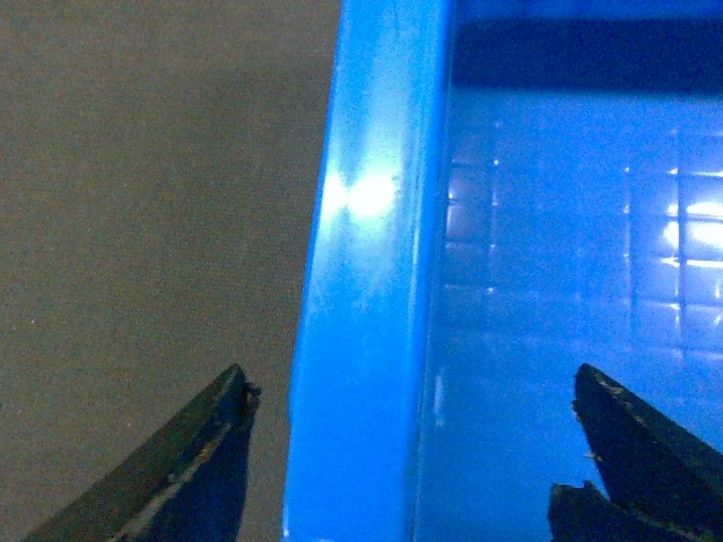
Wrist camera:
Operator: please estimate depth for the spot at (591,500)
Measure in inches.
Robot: The camera is separated from the spot at (591,500) by 3.2 inches.
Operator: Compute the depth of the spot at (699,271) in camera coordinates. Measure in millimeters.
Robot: Looking through the camera, the spot at (699,271) is about 210 millimeters away.
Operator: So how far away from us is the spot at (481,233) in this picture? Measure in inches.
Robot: The range from the camera to the spot at (481,233) is 8.8 inches.
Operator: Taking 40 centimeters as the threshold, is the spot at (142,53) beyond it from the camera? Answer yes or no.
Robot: no
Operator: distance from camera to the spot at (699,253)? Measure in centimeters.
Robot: The distance between the lens and the spot at (699,253) is 21.1 centimeters.
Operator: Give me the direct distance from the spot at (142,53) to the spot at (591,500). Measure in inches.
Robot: Taking depth into account, the spot at (142,53) and the spot at (591,500) are 12.7 inches apart.
